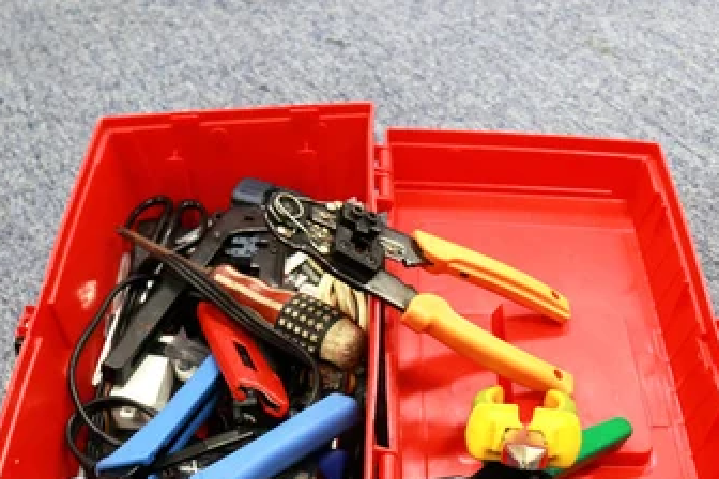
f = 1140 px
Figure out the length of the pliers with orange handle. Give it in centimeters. 20.6 centimeters
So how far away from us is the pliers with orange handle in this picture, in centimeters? 59.7 centimeters
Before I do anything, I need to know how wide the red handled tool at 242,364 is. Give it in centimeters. 2.4 centimeters
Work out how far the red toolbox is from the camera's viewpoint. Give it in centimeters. 63.8 centimeters
